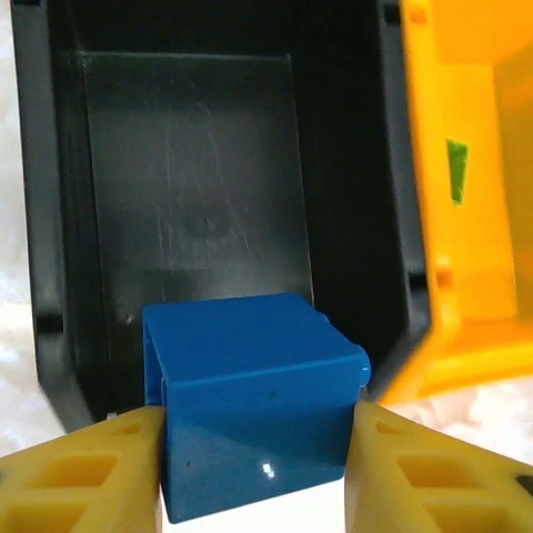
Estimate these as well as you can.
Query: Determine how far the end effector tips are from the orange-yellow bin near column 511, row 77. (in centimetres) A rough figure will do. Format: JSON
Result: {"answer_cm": 24}
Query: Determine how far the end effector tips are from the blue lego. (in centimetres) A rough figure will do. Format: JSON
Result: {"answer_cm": 2}
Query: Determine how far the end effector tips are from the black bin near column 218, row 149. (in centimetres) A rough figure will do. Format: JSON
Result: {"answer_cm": 15}
